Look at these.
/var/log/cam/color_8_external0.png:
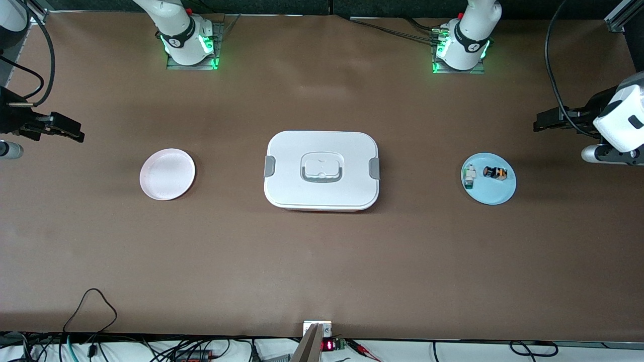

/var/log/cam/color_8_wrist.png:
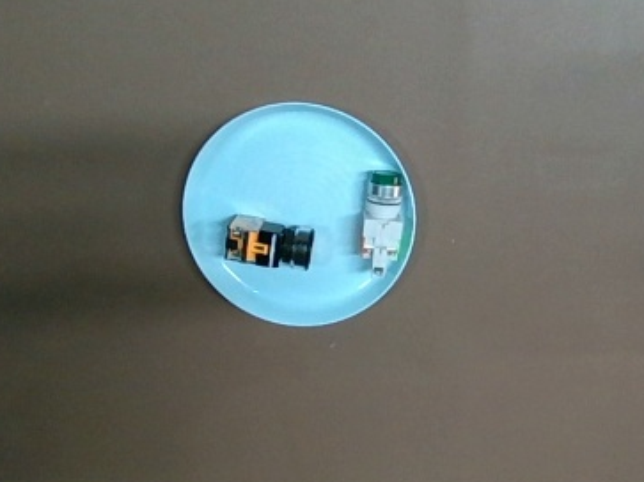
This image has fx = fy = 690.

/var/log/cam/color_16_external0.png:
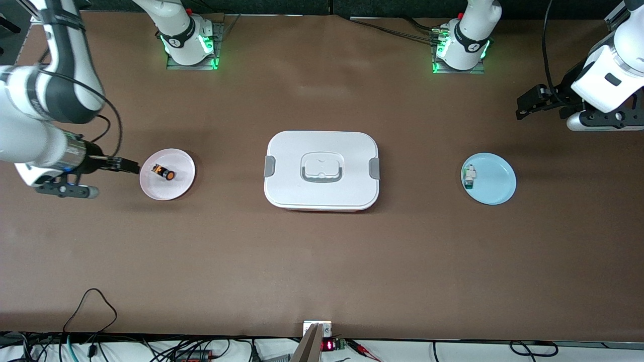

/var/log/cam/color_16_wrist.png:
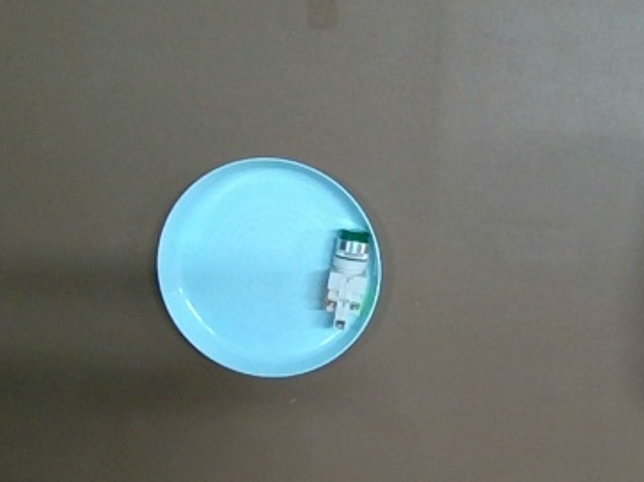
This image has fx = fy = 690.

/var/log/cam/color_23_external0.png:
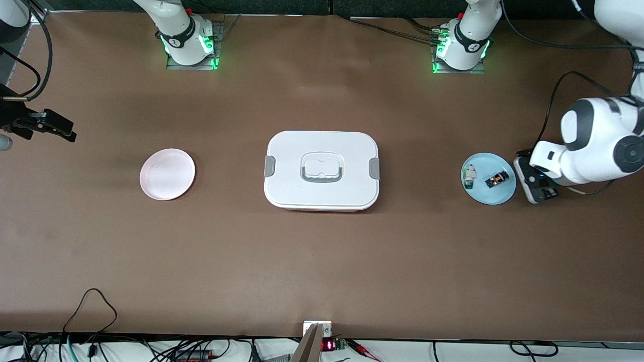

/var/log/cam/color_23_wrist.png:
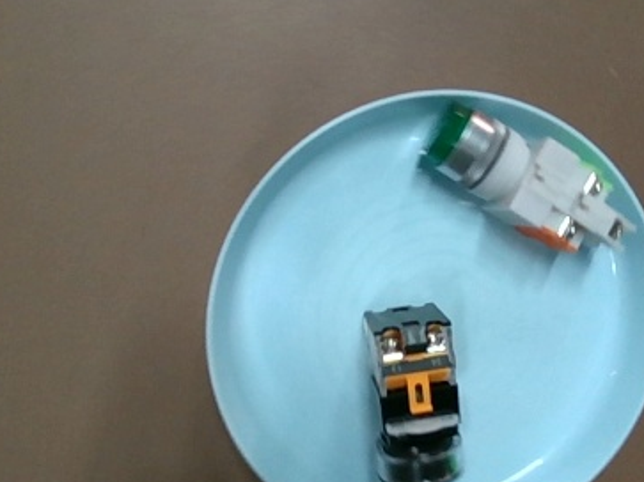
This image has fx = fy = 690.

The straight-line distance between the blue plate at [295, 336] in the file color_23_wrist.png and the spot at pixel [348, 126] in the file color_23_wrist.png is 85 mm.
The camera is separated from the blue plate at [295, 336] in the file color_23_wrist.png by 276 mm.
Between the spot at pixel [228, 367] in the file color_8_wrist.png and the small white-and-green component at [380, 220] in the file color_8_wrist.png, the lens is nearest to the small white-and-green component at [380, 220] in the file color_8_wrist.png.
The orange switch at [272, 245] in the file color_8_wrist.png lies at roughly 545 mm from the camera.
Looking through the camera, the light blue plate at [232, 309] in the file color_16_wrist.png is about 601 mm away.
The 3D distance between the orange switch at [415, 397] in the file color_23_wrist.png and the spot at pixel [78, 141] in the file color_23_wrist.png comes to 154 mm.
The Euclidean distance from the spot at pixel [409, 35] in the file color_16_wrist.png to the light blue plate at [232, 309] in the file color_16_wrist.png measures 270 mm.
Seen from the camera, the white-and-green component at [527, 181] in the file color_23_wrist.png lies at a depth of 242 mm.
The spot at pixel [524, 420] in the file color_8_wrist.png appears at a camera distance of 617 mm.
